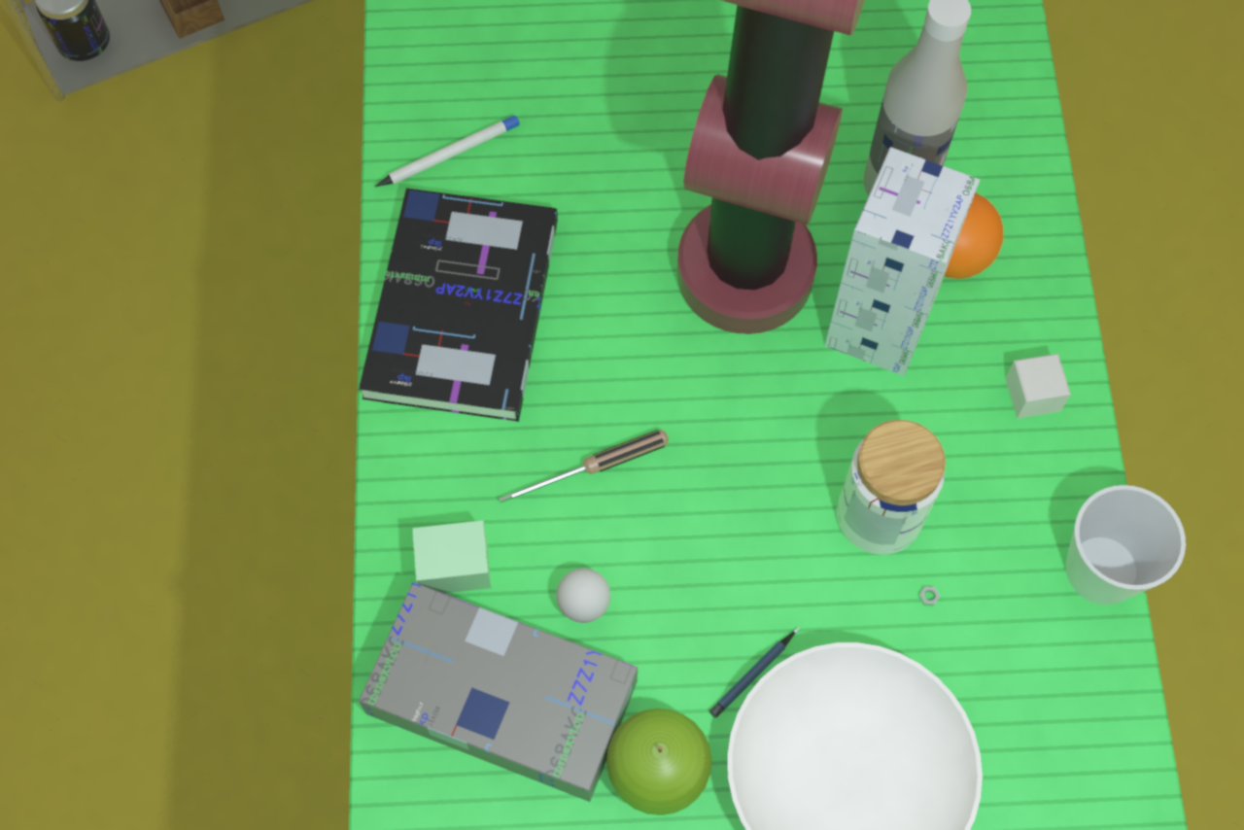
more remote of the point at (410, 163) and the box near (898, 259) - the point at (410, 163)
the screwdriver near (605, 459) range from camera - 1.28 m
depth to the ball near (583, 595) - 1.21 m
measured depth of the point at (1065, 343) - 1.33 m
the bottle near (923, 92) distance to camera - 1.24 m
